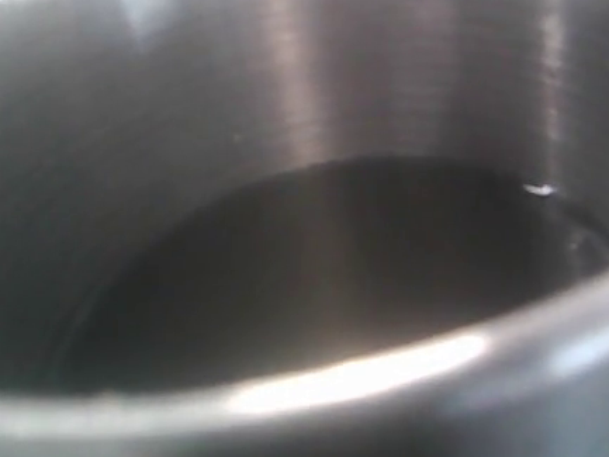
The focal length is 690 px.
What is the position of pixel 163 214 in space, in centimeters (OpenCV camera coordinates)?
(-2.4, -0.2, 11.9)

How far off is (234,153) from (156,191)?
1.6 cm

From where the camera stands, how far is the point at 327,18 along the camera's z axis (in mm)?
116

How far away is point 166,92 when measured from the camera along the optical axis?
0.114 metres

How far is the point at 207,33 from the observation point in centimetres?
11.4

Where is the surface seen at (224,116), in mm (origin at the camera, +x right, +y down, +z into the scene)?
(-14, -20, 122)

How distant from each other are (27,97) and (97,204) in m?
0.020

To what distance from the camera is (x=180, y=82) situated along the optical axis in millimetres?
115

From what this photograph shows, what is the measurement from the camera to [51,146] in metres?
0.101

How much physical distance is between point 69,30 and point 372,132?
5.4cm

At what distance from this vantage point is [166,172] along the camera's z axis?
0.389 ft

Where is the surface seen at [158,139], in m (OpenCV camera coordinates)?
(-0.024, -0.015, 0.116)

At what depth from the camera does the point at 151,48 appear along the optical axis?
0.362 ft

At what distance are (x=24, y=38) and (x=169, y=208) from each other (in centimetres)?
3.6

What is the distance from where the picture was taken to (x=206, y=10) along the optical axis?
11.2 cm

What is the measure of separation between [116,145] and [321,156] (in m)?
0.037

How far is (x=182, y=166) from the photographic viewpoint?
12.0 cm
